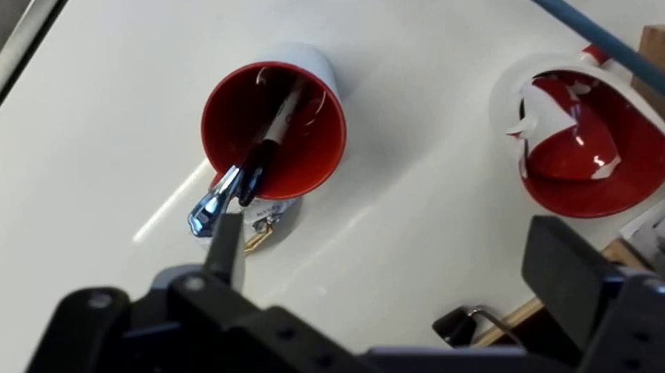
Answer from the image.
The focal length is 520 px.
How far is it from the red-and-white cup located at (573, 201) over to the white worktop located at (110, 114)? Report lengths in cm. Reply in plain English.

They're about 35.9 cm apart.

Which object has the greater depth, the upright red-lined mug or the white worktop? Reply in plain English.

The more distant is the white worktop.

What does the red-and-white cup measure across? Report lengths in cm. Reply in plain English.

Roughly 13.2 cm.

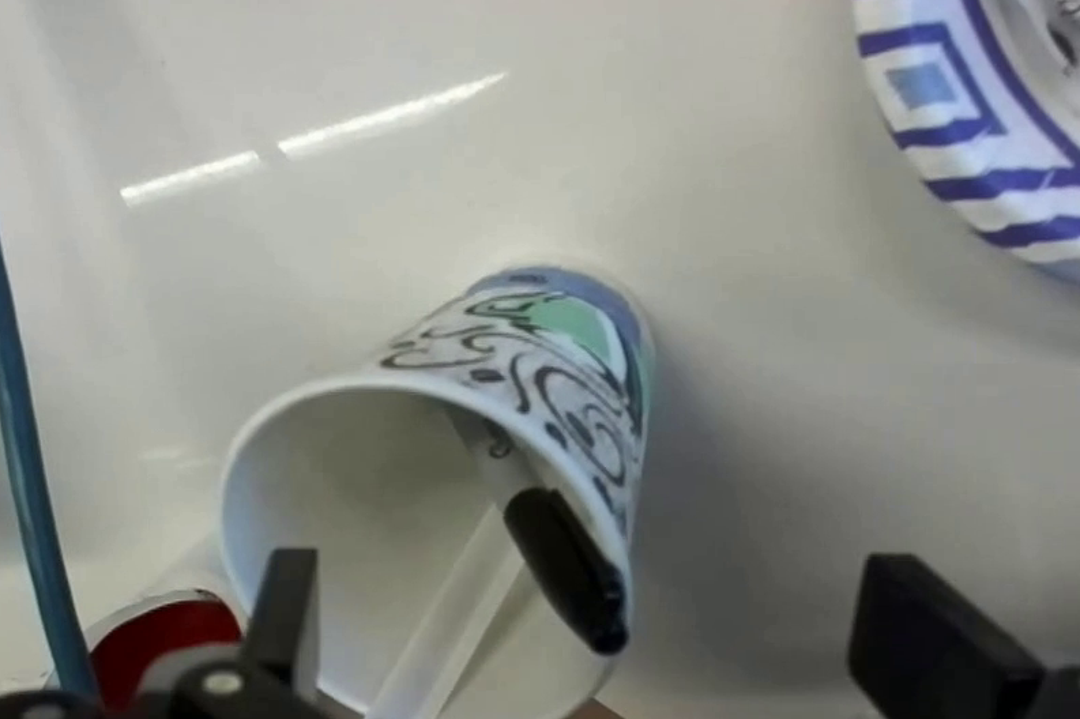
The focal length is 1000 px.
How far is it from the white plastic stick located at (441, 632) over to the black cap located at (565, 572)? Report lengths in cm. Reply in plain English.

They're about 4.3 cm apart.

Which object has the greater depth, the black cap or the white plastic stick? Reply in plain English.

The more distant is the white plastic stick.

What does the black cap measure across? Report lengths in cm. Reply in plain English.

Roughly 1.3 cm.

